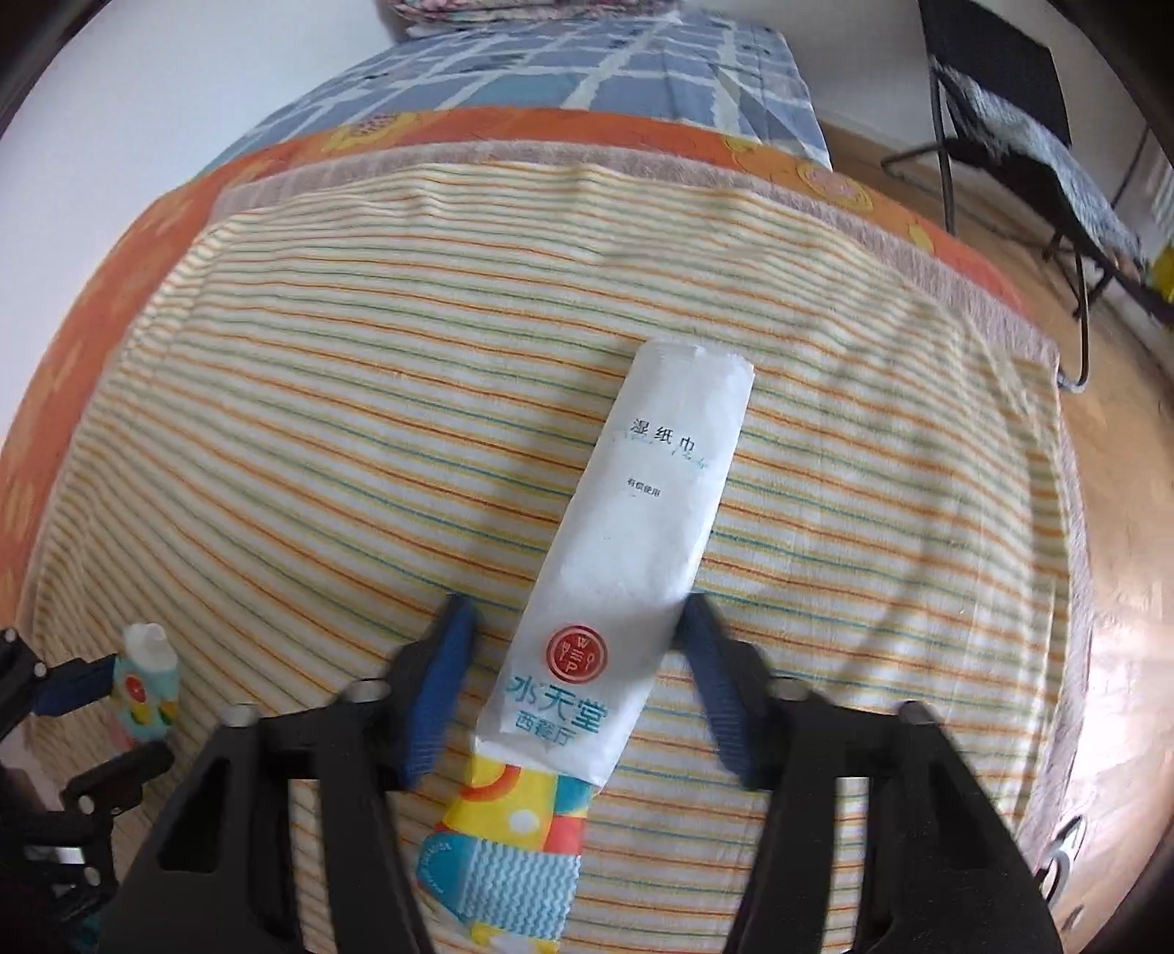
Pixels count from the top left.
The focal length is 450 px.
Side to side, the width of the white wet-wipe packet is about 0.039 m.
